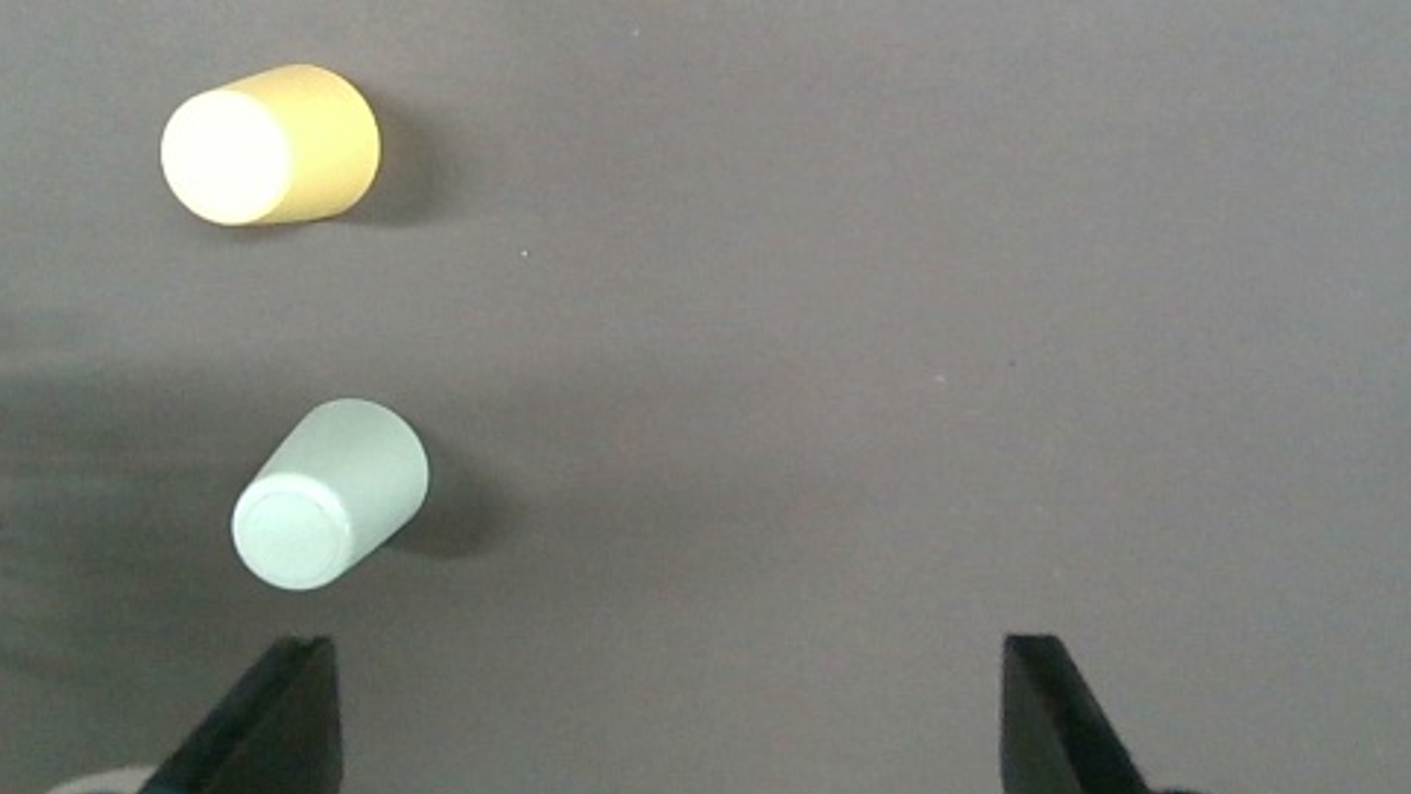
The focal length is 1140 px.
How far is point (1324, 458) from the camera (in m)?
0.572
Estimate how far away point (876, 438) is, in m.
0.578
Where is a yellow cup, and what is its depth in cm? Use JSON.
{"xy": [276, 147], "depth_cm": 47.6}
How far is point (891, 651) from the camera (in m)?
0.602
